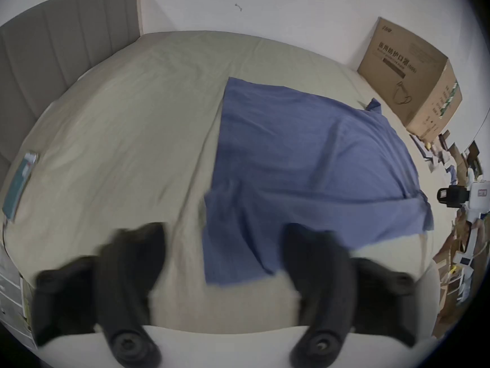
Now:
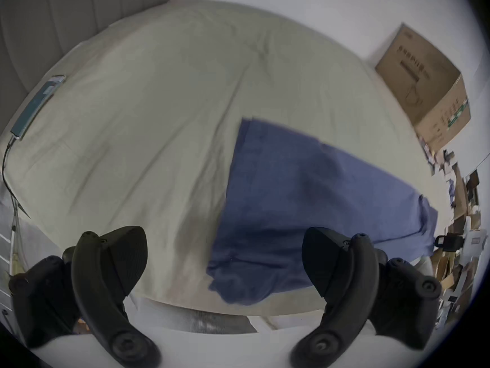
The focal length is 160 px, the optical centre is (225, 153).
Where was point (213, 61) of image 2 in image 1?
[167, 130]
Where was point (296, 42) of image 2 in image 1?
[267, 69]
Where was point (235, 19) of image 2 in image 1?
[199, 56]
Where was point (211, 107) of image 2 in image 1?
[162, 201]
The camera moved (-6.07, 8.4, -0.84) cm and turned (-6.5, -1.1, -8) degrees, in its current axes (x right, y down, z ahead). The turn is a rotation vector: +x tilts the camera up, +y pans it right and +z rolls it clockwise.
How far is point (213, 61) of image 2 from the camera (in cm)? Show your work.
In image 1: (167, 130)
Lens distortion: too large to triangulate
Estimated depth ≈ 25.0 cm
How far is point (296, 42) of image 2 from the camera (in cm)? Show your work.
In image 1: (267, 69)
Lens distortion: too large to triangulate
Estimated depth ≈ 40.6 cm
